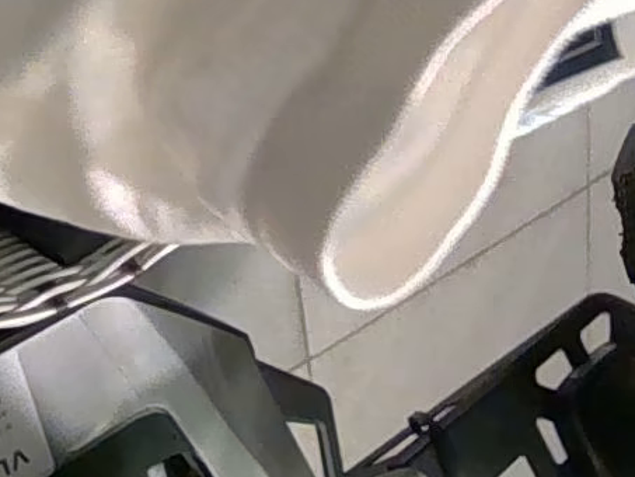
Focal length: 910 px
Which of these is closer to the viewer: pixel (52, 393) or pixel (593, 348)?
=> Pixel (52, 393).
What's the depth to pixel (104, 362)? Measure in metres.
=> 0.552 m.
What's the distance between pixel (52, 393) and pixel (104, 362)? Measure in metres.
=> 0.037 m.
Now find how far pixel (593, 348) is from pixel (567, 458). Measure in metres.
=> 0.074 m.
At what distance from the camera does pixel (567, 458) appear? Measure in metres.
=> 0.578 m.
